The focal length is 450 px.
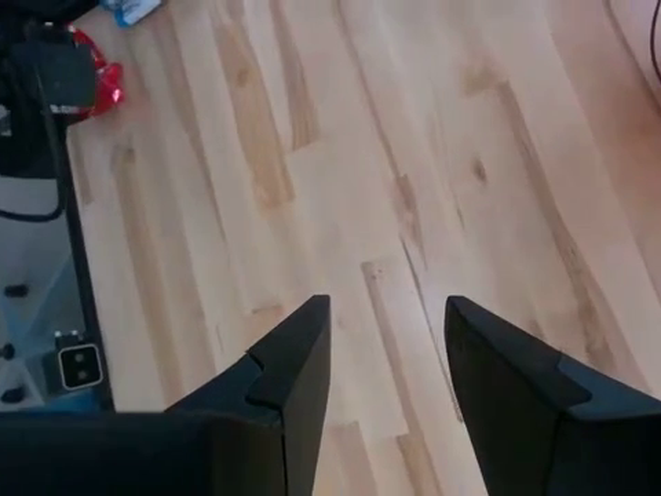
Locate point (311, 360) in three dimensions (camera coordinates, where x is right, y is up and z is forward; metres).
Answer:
(-0.003, -0.019, 0.075)

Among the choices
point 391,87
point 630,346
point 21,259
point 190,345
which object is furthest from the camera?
point 21,259

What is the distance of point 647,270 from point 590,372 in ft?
1.081

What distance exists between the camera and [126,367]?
509 millimetres

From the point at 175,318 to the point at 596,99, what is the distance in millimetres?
452

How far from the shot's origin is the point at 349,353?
41.3cm

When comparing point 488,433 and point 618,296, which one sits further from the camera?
point 618,296

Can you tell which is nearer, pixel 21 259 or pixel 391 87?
pixel 391 87

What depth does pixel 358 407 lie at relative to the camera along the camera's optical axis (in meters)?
0.406

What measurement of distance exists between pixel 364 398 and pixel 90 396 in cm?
31.4

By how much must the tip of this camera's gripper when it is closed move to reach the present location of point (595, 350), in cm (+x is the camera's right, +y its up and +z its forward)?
(19.1, -6.3, 22.9)

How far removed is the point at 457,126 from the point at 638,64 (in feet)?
0.485

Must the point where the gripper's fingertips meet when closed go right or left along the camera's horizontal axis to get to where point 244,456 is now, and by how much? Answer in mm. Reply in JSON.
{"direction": "left", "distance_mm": 25}

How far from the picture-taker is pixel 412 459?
38.4cm

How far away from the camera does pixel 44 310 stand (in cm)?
160.9

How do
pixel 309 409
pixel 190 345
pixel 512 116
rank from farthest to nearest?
1. pixel 190 345
2. pixel 512 116
3. pixel 309 409

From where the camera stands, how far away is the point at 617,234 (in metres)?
0.337

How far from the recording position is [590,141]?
0.349 meters

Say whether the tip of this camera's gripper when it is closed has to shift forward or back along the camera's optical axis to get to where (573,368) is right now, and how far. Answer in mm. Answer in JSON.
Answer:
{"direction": "back", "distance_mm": 39}

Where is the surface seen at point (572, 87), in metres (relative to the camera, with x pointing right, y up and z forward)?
(0.201, 0.133, 0.357)

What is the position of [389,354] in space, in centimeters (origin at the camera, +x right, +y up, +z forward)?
(5.3, -9.5, 39.9)

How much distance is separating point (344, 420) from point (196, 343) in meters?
0.177

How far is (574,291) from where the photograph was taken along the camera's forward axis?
345 millimetres

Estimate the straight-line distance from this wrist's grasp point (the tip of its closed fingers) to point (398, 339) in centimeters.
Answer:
29.8

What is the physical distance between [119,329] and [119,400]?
77 millimetres

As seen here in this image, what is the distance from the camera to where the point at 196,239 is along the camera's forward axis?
0.486 m

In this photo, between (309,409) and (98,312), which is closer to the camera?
(309,409)
